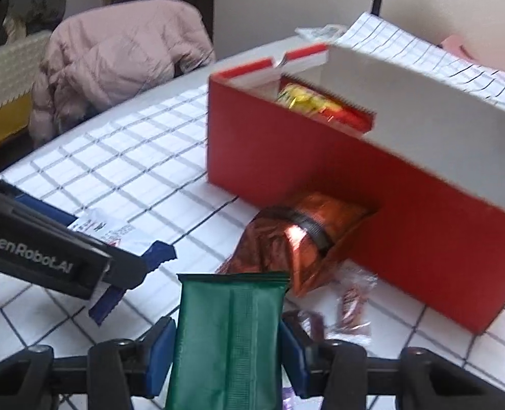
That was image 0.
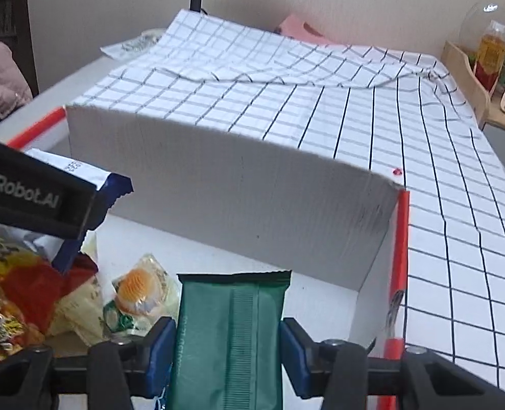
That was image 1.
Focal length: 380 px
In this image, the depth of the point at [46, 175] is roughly 0.085 metres.
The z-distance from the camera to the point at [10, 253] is 0.176 metres.
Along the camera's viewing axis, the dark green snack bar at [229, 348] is 0.129 metres out.
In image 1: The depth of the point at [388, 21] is 0.857 metres.
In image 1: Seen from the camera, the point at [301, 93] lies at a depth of 0.626 metres.
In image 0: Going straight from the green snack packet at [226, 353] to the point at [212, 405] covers 0.021 metres.
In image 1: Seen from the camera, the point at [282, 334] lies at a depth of 0.130 metres.
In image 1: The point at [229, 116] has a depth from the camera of 0.524 metres.
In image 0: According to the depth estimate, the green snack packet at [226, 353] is 0.128 metres from the camera.
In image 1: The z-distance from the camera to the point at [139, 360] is 0.093 metres.
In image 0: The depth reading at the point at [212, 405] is 0.113 metres.
